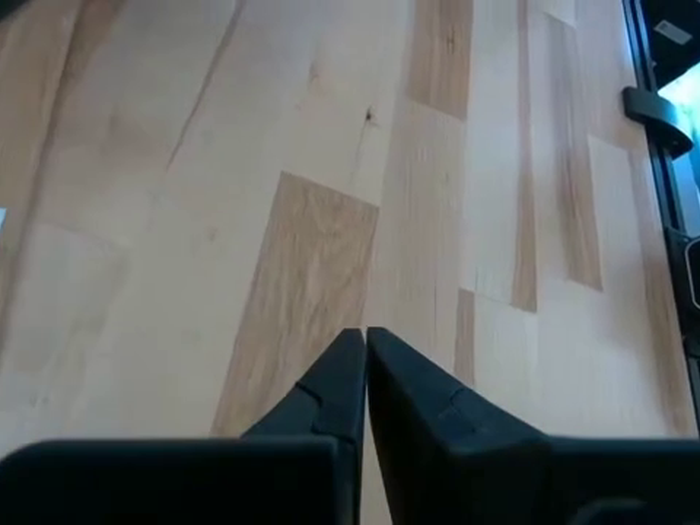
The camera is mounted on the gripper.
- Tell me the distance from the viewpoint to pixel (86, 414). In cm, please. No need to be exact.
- 14 cm
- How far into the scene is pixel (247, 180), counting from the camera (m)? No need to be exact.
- 0.19 m
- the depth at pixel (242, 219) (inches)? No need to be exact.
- 7 in
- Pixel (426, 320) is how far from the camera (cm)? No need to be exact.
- 20 cm
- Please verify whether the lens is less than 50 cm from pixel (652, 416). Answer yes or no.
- Yes
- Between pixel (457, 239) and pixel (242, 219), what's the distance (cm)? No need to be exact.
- 10 cm
